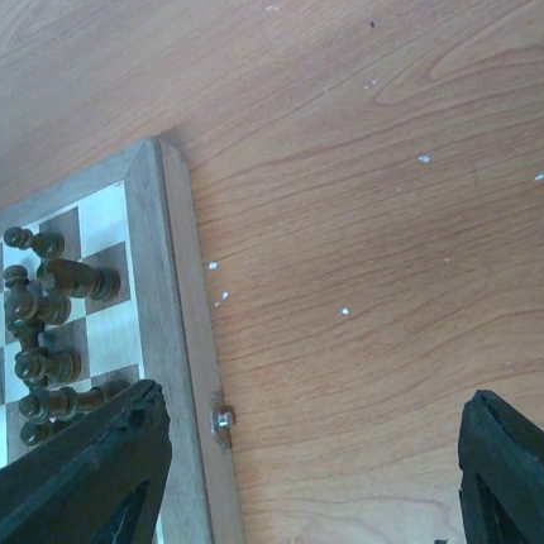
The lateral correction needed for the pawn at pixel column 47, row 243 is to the left.
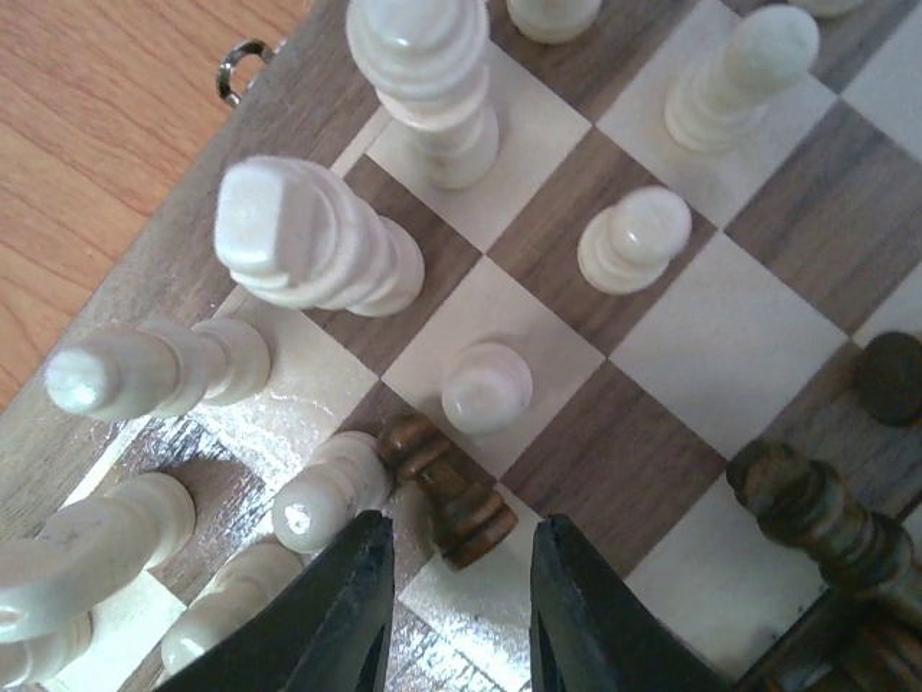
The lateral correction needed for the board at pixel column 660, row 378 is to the right.
